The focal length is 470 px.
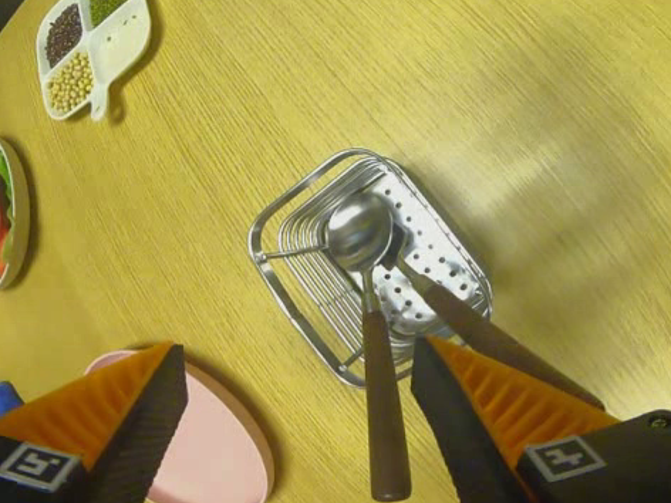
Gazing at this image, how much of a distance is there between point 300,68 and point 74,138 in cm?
23.2

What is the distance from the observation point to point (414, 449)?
277 millimetres

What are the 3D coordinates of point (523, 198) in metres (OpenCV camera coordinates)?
(0.105, -0.030, 0.243)

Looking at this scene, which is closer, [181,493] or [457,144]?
[457,144]

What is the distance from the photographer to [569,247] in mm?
237

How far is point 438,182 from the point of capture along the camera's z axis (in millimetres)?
259

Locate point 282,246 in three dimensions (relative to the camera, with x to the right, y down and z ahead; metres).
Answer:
(-0.033, -0.003, 0.292)

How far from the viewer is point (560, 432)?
9.2cm

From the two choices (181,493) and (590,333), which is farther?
(181,493)

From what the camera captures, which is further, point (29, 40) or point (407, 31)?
point (29, 40)

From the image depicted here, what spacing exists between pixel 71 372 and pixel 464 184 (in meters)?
0.40

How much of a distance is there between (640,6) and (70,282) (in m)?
0.50

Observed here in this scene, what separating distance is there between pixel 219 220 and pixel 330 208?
88 millimetres

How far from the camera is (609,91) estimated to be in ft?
0.71

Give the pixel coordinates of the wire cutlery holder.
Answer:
(290, 239)

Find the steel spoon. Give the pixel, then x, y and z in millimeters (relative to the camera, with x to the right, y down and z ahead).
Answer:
(361, 239), at (15, -7, 259)

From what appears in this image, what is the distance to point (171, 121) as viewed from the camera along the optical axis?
1.053ft

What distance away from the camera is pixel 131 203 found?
0.34m

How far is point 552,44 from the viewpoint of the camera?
0.736 feet
